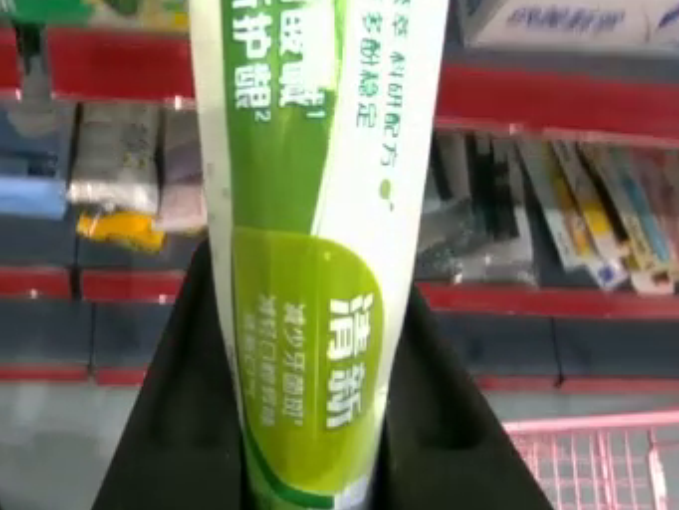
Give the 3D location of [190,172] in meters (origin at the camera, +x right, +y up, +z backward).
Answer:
(-0.169, 0.091, -0.715)

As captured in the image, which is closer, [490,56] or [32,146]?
[490,56]

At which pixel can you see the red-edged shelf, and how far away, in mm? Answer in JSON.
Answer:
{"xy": [638, 112], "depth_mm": 441}

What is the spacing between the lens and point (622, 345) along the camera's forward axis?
1318mm

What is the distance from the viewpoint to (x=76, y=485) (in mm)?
1059

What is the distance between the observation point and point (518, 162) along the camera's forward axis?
88.5 centimetres

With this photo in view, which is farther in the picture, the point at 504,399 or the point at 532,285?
the point at 504,399

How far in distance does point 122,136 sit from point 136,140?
0.054 feet

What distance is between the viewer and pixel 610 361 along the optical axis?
131.0 centimetres

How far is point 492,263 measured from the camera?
829 millimetres

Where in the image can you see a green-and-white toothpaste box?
(323, 96)

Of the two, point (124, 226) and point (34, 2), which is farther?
point (124, 226)

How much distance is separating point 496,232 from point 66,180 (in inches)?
19.85

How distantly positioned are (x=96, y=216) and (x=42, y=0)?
0.429 m

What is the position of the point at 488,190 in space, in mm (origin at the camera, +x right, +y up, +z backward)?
(176, 77, -834)

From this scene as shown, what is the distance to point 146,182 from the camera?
2.319 feet

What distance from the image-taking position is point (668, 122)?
45.4 centimetres

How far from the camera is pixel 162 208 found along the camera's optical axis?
70.6 cm

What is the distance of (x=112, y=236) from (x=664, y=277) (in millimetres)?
697
